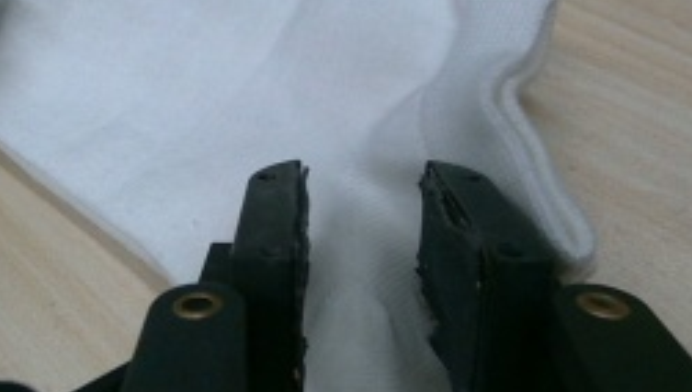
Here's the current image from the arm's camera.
What distance is the sock at 210,78 from the camera at? (in cm) No need to be exact. Just the number.
Answer:
13
The point at 574,169 — depth? (in cm) No need to be exact. Just the number.
Answer:
12
In the actual world, the point at 310,385 is how far from the sock at 210,78? (in cm) No need to be exact. Just the number.
Answer:
7
Depth reading at the point at 128,208? (in cm) No need to be exact. Just the number.
Answer:
12
Looking at this photo, what's the depth of the point at 591,202? (in cm) No need to be exact. Just the number.
Answer:
12
